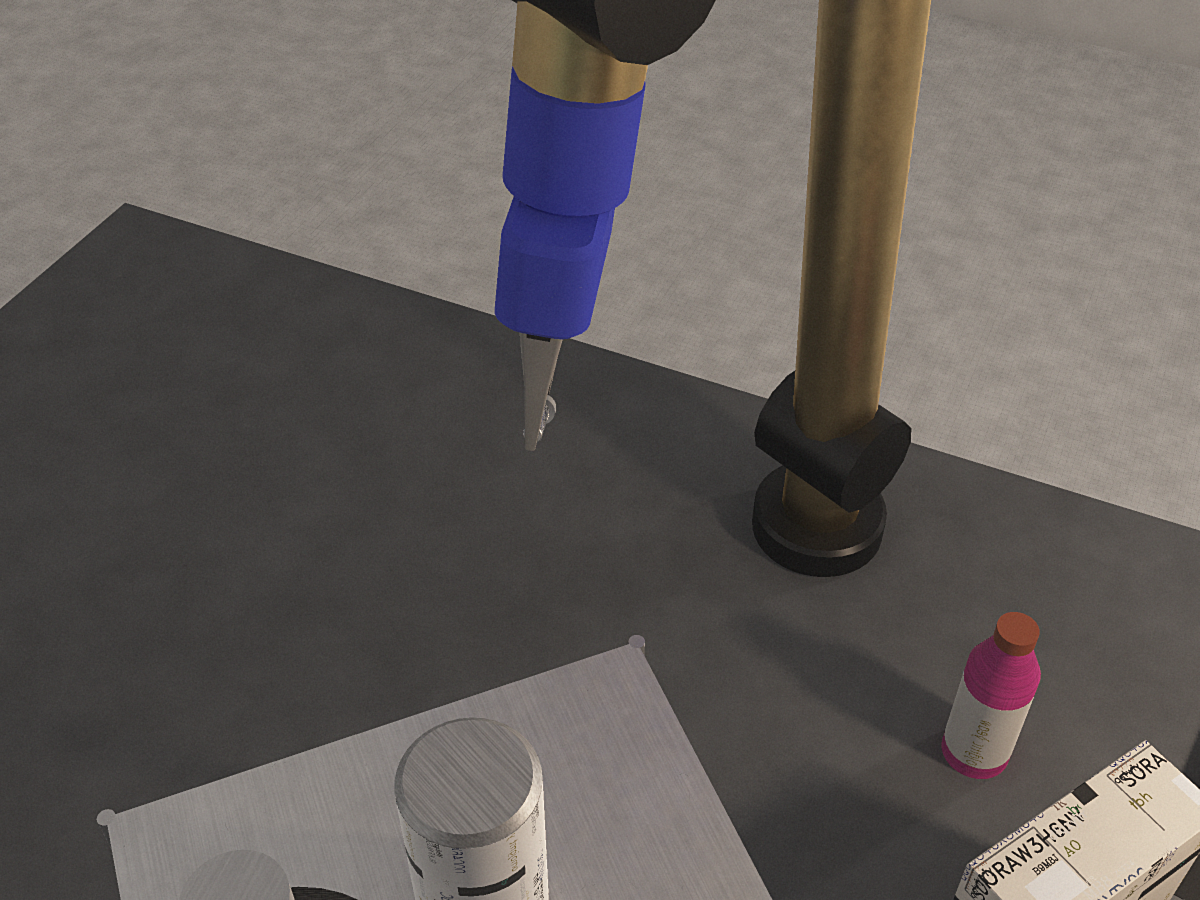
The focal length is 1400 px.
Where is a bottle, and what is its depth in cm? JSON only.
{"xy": [993, 699], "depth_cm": 102.6}
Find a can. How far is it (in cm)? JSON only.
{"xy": [473, 813], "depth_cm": 60.9}
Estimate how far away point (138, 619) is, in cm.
120.7
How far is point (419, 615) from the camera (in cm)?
121.1
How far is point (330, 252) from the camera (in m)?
2.91
